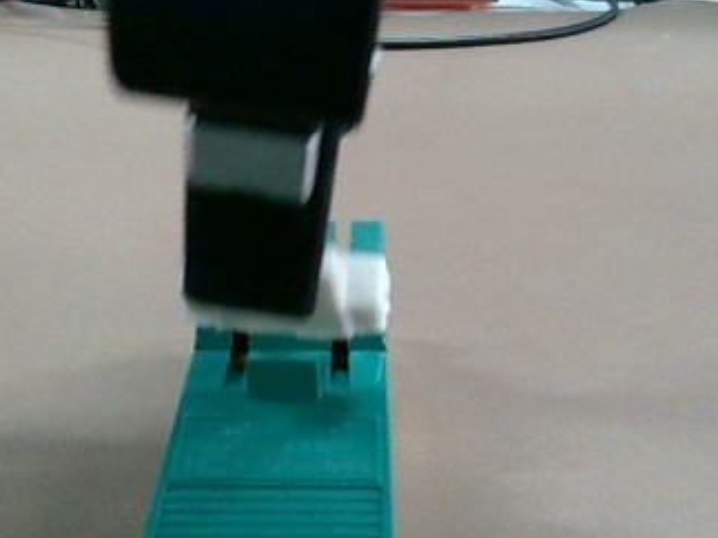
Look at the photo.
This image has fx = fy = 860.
- I'd like the distance from the camera to the spot at pixel (468, 322). (in cm) Just the number.
= 25.5
- Calculate the distance from the spot at pixel (142, 512) to the spot at pixel (402, 368). (in cm) Just the number.
= 8.1
- Q: distance between the spot at pixel (207, 209) and the spot at pixel (377, 215) (cm)? Just the number.
= 18.8
